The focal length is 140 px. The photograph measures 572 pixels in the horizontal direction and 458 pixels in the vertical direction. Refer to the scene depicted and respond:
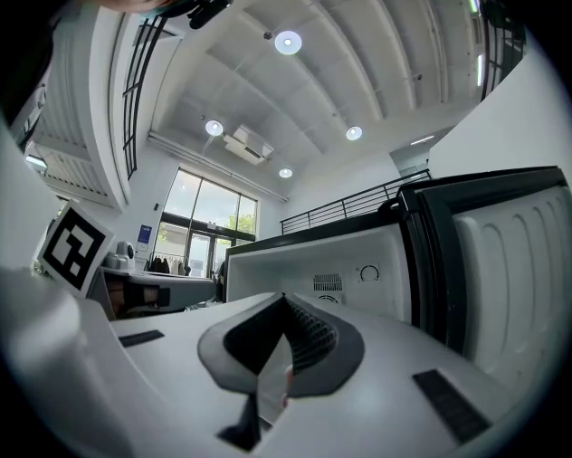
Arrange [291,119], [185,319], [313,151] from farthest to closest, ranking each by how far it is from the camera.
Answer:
[313,151] > [291,119] > [185,319]

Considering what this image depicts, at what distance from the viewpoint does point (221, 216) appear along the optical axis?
4557mm

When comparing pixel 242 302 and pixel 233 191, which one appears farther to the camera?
pixel 233 191

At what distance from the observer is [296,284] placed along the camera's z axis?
43.0 cm

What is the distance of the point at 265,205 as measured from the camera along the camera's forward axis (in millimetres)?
5684

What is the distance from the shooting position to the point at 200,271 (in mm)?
3739

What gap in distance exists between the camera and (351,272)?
333 millimetres

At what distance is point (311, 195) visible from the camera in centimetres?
531.0

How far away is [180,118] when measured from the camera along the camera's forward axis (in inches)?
121.38

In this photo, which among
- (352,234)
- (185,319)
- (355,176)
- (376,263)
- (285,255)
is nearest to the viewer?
(185,319)

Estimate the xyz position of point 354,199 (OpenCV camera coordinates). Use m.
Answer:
(2.277, -0.978, 4.232)

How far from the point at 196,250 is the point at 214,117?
4343mm

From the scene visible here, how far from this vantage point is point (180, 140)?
3406 mm

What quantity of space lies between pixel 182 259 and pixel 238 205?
2.760 m

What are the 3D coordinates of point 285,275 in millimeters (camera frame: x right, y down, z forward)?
(-1, 162, 462)

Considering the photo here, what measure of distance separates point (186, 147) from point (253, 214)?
11.434 ft

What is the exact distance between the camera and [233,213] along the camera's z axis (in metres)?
4.893

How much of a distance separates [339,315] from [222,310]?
0.071 metres

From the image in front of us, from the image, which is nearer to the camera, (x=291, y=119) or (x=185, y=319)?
(x=185, y=319)

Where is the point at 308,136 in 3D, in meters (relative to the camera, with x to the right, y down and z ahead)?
(0.807, -3.365, 4.370)

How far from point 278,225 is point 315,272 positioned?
5520 mm

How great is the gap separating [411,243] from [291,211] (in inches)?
227.54

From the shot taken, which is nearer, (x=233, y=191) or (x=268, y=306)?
(x=268, y=306)
